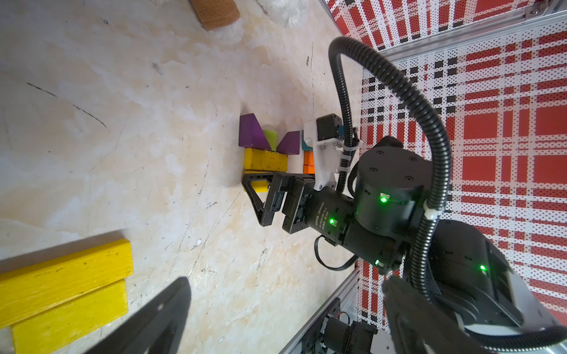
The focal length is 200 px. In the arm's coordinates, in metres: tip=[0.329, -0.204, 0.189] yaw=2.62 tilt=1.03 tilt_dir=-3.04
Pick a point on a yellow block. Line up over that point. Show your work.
Yellow block: pixel (68, 328)
Where the gripper would land: (146, 235)
Gap right in the image ≈ -0.051 m
Gap up in the image ≈ -0.057 m
Image right, in the arm's axes = (cos(yaw), sin(yaw)) = (cos(2.62), sin(2.62)) = (-0.867, 0.498)
Image up, in the arm's axes = (-sin(yaw), cos(yaw)) = (-0.498, -0.867)
Move = gap right × image right + gap up × image up = -0.051 × (-0.867, 0.498) + (-0.057) × (-0.498, -0.867) = (0.073, 0.024) m
New position = tip + move = (0.329, -0.204) + (0.073, 0.024) = (0.402, -0.180) m
Distance to move = √(0.073² + 0.024²) = 0.077 m
Lined up before moving (within 0.02 m)? 0.077 ≥ 0.02, so no
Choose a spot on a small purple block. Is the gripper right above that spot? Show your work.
Small purple block: pixel (251, 133)
Where the gripper would land: (146, 235)
Gap right in the image ≈ 0.110 m
Gap up in the image ≈ 0.114 m
Image right, in the arm's axes = (cos(yaw), sin(yaw)) = (cos(2.62), sin(2.62)) = (-0.867, 0.498)
Image up, in the arm's axes = (-sin(yaw), cos(yaw)) = (-0.498, -0.867)
Move = gap right × image right + gap up × image up = 0.110 × (-0.867, 0.498) + 0.114 × (-0.498, -0.867) = (-0.152, -0.044) m
New position = tip + move = (0.329, -0.204) + (-0.152, -0.044) = (0.177, -0.248) m
Distance to move = √((-0.152)² + (-0.044)²) = 0.158 m
Lined up (within 0.02 m)? 0.158 ≥ 0.02, so no
